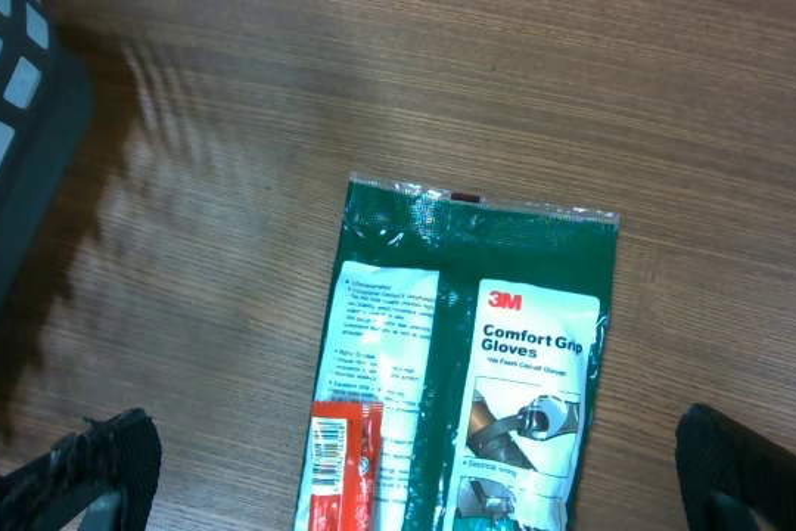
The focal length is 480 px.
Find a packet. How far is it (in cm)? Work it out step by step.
Pixel: (465, 329)
Opposite edges: (323, 346), (595, 386)
Size in pixels = sqrt((595 - 323)^2 + (386 - 346)^2) = 275 px
Physical size ≈ 13.5 cm
Distance = focal length * physical size / size in pixels = 480 * 13.5 / 275 = 23.6 cm
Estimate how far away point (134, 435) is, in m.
0.088
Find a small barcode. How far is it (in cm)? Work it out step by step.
Pixel: (327, 428)
Opposite edges: (328, 419), (328, 494)
Size in pixels = 494 - 419 = 75 px
Physical size ≈ 3.2 cm
Distance = focal length * physical size / size in pixels = 480 * 3.2 / 75 = 20.5 cm
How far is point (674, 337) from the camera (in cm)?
24.2
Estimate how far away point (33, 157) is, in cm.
23.7
